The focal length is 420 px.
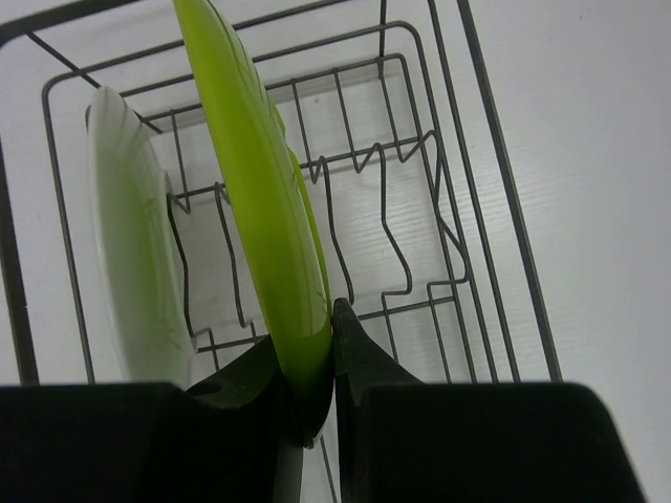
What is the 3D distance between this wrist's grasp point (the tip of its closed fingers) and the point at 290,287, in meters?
0.061

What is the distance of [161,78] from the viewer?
0.320 m

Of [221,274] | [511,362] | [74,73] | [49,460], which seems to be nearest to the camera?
[49,460]

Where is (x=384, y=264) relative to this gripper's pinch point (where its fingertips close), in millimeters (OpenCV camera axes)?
(39, -12, 148)

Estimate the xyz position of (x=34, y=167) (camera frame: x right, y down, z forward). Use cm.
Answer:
(-24.3, -7.0, 32.8)

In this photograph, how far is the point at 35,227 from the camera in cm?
32.6

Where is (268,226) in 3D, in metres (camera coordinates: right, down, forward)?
(-0.014, -0.006, 0.085)

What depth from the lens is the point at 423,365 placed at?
0.290m

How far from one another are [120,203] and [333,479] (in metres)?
0.130

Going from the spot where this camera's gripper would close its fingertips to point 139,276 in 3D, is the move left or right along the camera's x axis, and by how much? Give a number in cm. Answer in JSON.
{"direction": "left", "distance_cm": 7.0}

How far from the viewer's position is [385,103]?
0.990 feet

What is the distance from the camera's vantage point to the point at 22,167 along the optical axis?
329 mm

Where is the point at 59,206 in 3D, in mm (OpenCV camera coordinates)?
(-220, -38, 324)

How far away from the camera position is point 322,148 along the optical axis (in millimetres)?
305

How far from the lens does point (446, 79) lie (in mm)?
222

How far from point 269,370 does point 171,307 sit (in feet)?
0.356

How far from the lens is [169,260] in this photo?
0.182 metres

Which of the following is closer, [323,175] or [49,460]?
[49,460]

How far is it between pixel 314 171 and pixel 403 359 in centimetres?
15.0

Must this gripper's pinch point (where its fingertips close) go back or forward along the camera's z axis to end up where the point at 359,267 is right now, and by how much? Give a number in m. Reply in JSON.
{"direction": "forward", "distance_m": 0.150}

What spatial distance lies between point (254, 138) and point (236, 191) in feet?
0.037

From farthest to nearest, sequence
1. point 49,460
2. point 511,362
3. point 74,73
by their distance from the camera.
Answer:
1. point 511,362
2. point 74,73
3. point 49,460

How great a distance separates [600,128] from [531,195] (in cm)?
6.7

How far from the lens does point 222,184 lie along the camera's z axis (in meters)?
0.310

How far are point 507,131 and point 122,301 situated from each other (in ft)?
0.876

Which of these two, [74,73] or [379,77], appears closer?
[74,73]

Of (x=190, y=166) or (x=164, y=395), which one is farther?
(x=190, y=166)
